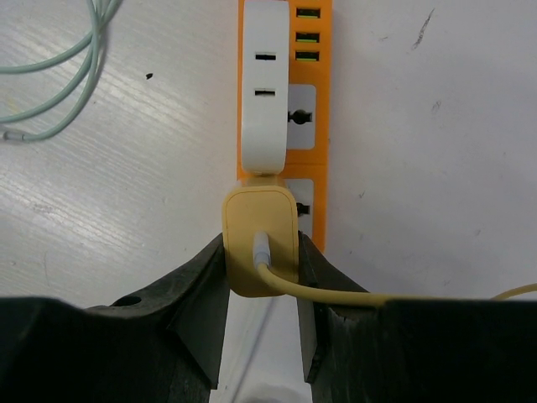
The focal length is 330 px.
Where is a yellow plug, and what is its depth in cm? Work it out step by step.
Location: (262, 205)
Edge pixels: (223, 237), (297, 235)
Apparent size = √((297 - 223)² + (237 - 235)²) = 74 px
Physical size ≈ 2.7 cm
Depth = focal length × physical size / apparent size = 330 × 2.7 / 74 = 12.0 cm
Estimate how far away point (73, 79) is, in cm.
18.9
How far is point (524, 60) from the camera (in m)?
0.21
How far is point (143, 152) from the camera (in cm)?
19.7
